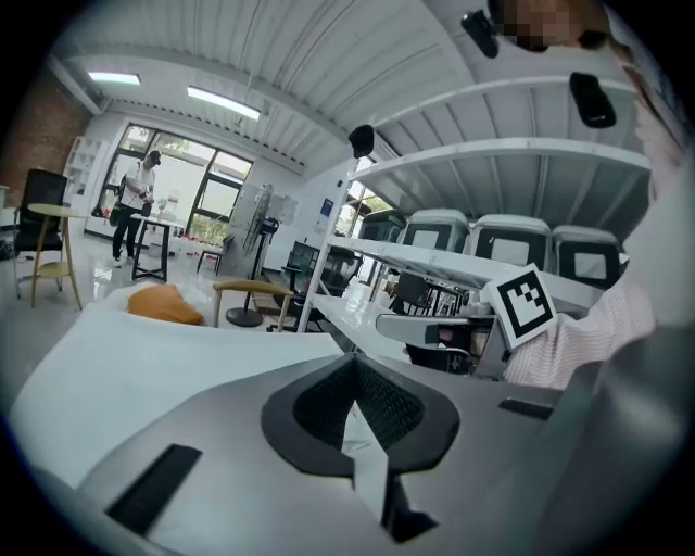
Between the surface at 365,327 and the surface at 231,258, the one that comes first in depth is the surface at 365,327.
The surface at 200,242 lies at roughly 2.6 metres from the camera.
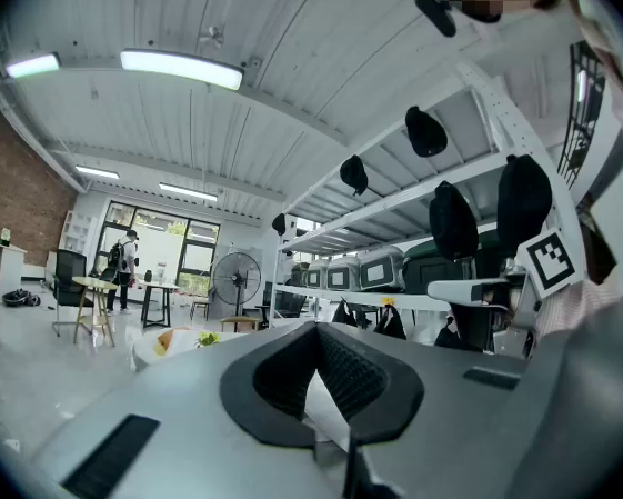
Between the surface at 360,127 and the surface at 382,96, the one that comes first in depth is the surface at 382,96.
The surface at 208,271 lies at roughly 4.3 metres from the camera.
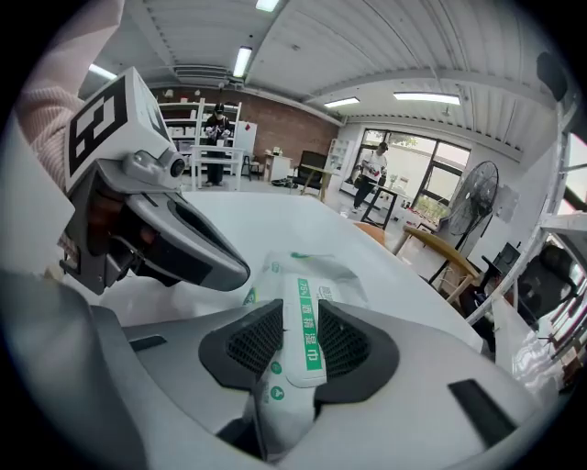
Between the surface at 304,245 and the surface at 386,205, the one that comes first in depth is the surface at 304,245.
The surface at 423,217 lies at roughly 2.8 metres from the camera.
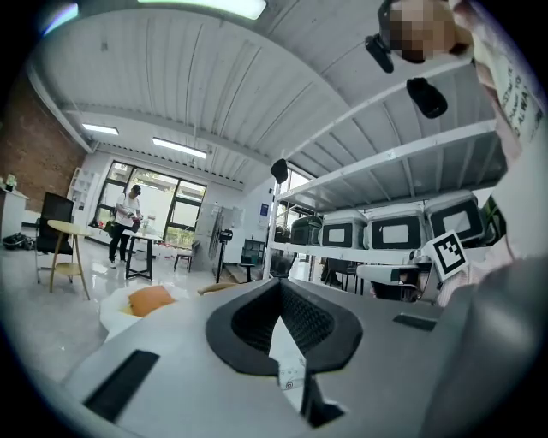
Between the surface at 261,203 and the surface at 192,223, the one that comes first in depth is the surface at 192,223.
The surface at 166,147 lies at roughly 2.5 metres from the camera.
